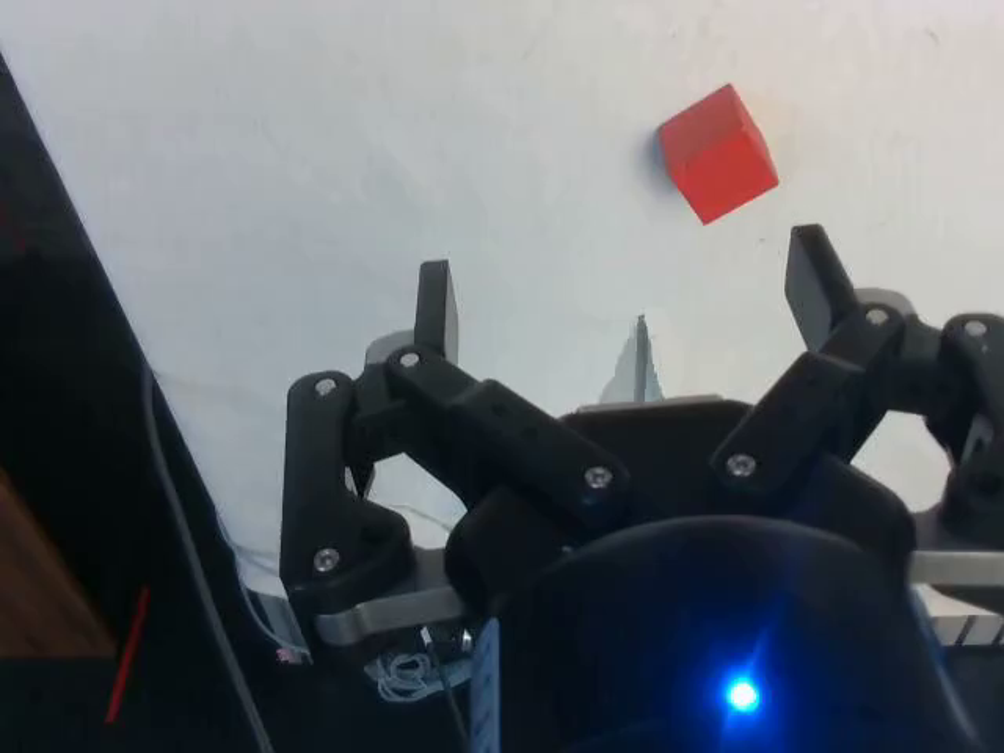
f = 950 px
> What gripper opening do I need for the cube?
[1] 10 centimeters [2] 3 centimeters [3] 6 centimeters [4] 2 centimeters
3
